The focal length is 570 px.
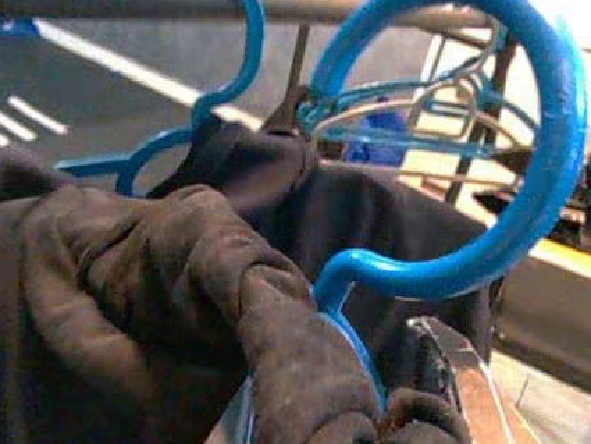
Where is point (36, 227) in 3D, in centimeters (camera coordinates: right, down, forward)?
(-7.0, 0.2, 15.2)

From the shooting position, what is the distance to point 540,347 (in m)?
0.92

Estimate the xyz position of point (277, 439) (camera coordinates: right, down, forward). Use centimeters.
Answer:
(-0.2, 2.6, 6.7)

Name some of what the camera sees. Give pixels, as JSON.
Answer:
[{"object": "blue hanger", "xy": [555, 151]}]

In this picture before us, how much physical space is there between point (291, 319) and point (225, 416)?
17mm

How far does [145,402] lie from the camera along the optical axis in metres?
0.14

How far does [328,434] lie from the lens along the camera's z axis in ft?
0.22

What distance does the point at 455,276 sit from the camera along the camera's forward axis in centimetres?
10.1

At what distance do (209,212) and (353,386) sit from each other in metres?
0.06

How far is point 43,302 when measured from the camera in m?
0.14

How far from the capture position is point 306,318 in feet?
0.28

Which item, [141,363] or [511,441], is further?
[141,363]

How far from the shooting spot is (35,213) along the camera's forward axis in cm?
19.7

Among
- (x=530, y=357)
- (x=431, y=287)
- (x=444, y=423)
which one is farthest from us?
(x=530, y=357)

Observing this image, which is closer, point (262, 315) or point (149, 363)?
point (262, 315)

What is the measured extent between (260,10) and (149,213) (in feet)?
0.42

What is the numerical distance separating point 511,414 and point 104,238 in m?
0.10

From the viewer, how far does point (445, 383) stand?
0.08 metres
